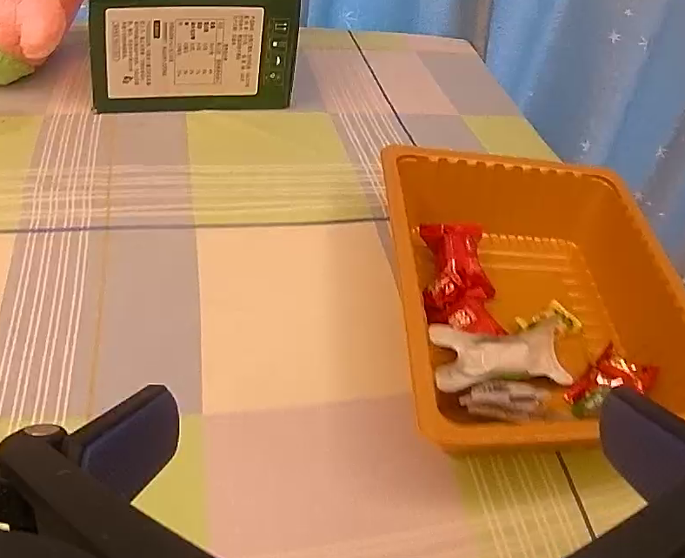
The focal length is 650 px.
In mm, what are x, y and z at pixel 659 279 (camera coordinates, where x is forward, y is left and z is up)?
(444, -235, -3)

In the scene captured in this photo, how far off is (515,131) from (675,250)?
69.9 centimetres

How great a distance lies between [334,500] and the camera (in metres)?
0.36

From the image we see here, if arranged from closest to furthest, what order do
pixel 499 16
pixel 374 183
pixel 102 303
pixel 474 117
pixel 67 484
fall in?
pixel 67 484
pixel 102 303
pixel 374 183
pixel 474 117
pixel 499 16

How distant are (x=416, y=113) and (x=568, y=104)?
1.365ft

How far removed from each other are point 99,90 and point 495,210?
0.39m

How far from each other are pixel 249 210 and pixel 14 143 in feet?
0.80

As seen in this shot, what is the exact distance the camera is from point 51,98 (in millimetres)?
616

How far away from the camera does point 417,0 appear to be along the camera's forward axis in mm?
900

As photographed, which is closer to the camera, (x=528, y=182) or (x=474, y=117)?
(x=528, y=182)

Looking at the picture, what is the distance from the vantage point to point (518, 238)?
1.803 feet

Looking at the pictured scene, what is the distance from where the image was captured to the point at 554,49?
3.101 feet

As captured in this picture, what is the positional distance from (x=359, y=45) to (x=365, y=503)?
621 mm

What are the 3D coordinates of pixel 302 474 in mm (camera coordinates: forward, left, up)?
(368, 25, -114)

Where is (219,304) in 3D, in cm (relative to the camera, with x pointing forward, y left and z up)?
(45.6, 8.7, -1.8)

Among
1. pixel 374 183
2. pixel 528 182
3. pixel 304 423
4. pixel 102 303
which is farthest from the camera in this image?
pixel 374 183

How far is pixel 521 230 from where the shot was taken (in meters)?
0.55

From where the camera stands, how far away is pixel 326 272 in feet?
1.62

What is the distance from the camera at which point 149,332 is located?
0.43 meters

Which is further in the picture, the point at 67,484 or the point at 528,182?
the point at 528,182

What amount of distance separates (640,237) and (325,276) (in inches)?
9.85

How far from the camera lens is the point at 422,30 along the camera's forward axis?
3.017 ft

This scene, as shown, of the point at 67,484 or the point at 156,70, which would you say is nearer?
the point at 67,484
